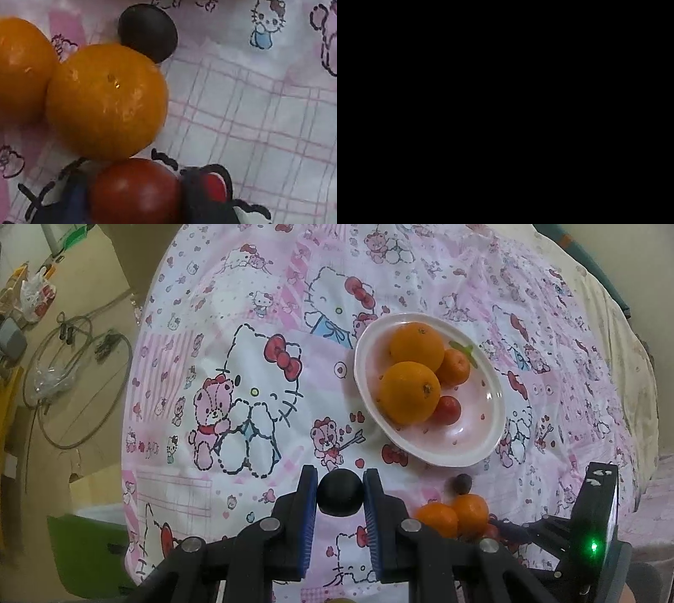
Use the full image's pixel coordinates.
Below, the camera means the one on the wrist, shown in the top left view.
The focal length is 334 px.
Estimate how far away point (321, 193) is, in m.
0.112
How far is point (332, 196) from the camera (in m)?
0.110
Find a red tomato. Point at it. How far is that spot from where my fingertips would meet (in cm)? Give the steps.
Where the fingertips would meet: at (137, 186), depth ≈ 12.9 cm
Red tomato: at (134, 196), depth ≈ 10.1 cm
Ahead = object depth - fingertip depth = 10.1 - 12.9 = -2.8 cm
Right of the fingertips ≈ -0.1 cm
Down from the fingertips ≈ -0.4 cm
Total distance = √(ahead² + right² + down²) = √((-2.8)² + (-0.1)² + (-0.4)²) = 2.8 cm
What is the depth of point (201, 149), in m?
0.126
